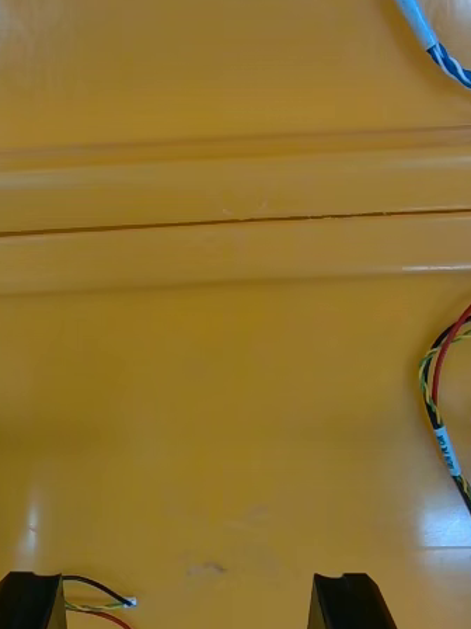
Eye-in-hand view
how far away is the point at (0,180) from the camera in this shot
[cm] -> 13.2
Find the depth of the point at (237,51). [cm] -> 18.4
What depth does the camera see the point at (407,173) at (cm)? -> 13.6
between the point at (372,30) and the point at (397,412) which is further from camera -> point at (397,412)
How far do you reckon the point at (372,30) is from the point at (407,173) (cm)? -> 7.7
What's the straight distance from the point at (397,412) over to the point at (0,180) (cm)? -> 17.0
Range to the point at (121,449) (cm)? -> 22.5
